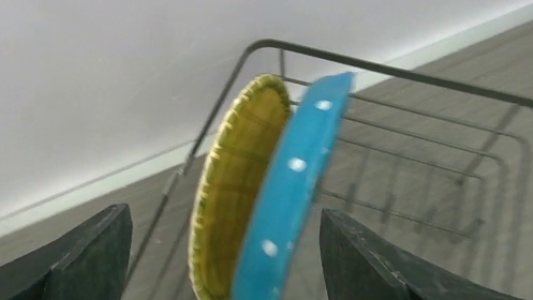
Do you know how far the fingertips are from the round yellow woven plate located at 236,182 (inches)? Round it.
6
